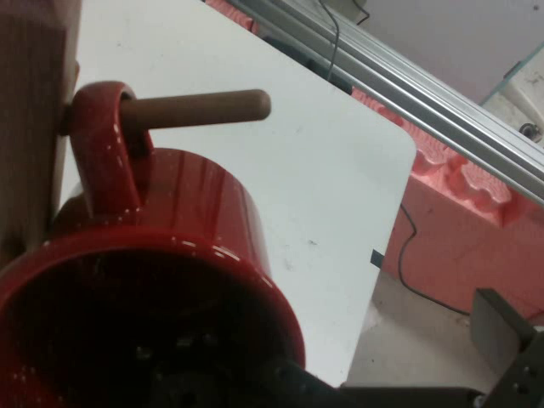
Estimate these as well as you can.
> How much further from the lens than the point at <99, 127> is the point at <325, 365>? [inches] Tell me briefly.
by 12 in
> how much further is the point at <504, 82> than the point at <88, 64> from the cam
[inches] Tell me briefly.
Estimated 18 in.
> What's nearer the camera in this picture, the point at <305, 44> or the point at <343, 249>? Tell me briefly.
It's the point at <343, 249>.
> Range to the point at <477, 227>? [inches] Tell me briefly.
I'd estimate 41 in.
